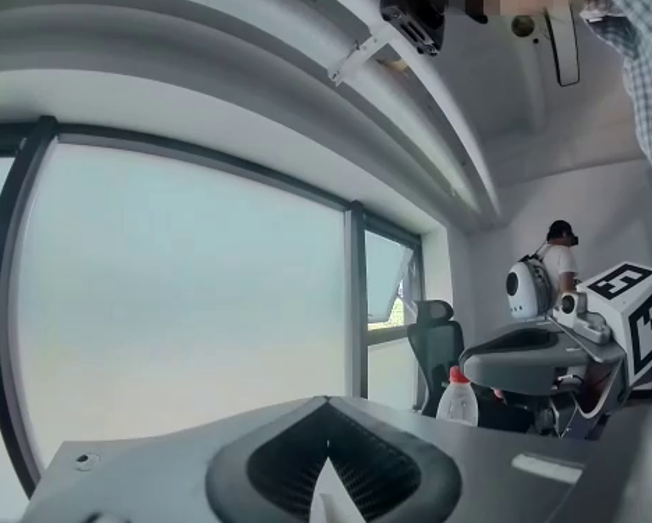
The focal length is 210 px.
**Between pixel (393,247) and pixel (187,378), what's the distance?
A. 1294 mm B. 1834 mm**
B

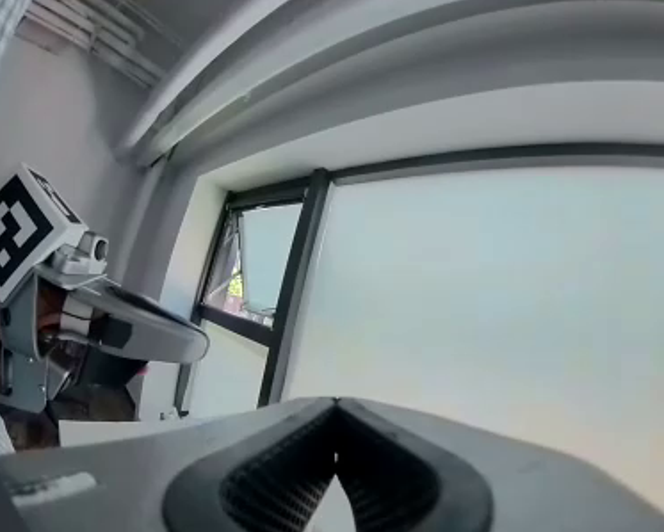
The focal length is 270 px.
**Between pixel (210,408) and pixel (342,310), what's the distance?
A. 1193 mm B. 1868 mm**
A

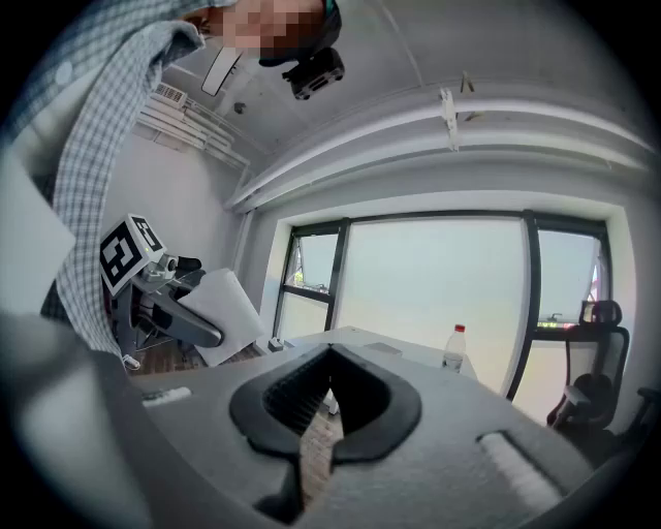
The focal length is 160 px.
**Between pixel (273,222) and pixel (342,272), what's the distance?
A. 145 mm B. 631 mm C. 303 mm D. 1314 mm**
D

